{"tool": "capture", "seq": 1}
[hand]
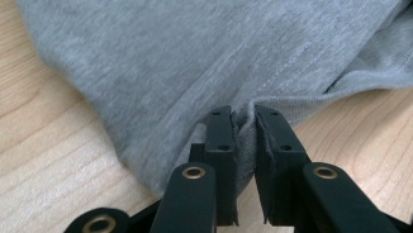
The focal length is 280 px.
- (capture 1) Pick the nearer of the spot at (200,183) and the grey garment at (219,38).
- The spot at (200,183)
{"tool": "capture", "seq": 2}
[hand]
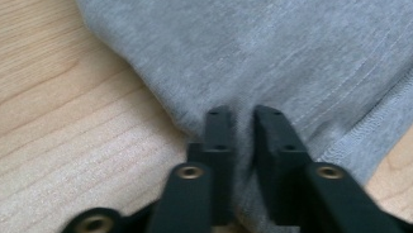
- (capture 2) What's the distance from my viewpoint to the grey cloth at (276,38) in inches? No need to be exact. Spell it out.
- Five inches
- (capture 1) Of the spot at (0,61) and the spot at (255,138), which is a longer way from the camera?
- The spot at (0,61)
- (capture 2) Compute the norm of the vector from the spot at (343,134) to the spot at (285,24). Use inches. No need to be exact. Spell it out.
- Two inches
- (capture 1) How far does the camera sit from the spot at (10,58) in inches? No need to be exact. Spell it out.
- Five inches
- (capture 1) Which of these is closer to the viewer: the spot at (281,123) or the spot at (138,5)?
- The spot at (281,123)
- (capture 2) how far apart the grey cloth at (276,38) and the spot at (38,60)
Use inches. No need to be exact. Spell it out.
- Four inches
